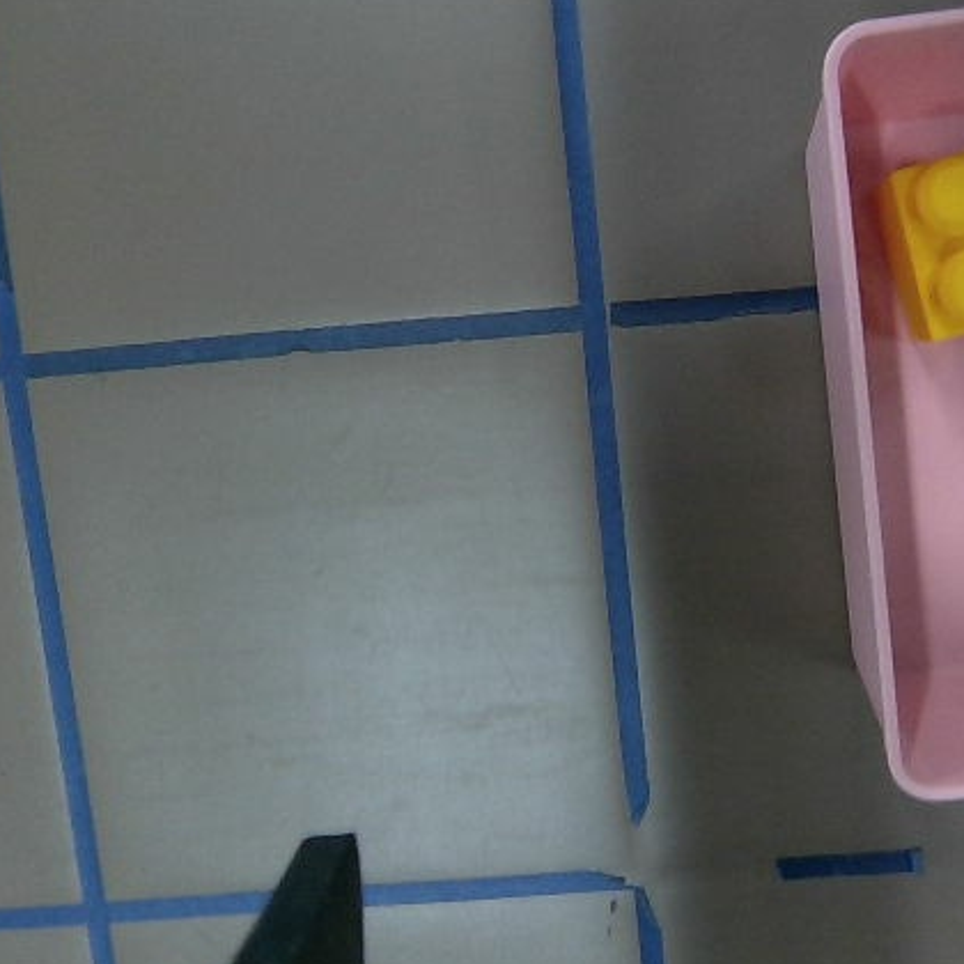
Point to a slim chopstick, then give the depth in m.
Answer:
I don't see the slim chopstick anywhere in the frame.
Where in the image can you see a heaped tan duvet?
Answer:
I don't see the heaped tan duvet anywhere in the frame.
